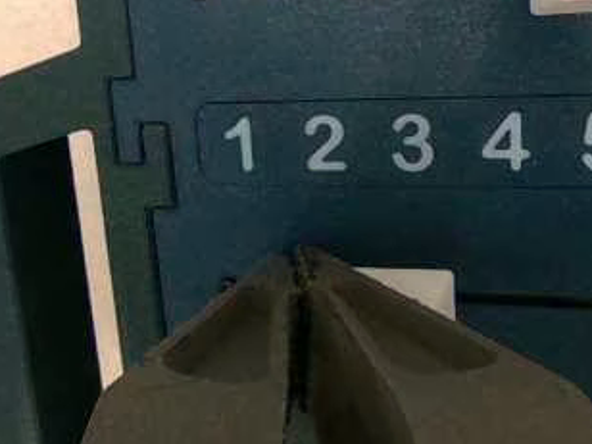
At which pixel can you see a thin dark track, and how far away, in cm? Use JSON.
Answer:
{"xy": [542, 300], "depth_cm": 14.1}

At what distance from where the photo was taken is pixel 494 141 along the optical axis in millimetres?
133

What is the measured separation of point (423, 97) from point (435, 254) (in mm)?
27

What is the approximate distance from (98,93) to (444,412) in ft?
0.302

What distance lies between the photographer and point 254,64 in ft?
0.453

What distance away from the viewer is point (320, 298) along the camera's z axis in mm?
118

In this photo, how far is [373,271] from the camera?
144 millimetres

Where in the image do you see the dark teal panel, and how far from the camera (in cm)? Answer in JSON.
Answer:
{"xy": [437, 223], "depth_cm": 14.0}

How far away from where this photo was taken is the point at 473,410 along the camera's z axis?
83mm

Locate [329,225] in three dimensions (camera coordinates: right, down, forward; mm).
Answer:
(6, 0, 145)

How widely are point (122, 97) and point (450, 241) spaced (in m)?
0.063

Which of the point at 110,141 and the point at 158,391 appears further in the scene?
the point at 110,141

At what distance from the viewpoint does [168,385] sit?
8.6 cm

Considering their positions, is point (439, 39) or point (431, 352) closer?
point (431, 352)

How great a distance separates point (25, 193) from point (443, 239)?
8.5cm

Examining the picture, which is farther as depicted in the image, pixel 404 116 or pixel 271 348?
pixel 404 116

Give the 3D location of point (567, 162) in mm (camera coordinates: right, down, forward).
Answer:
(43, -10, 132)

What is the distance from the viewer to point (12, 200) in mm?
164

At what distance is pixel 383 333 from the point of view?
0.338ft
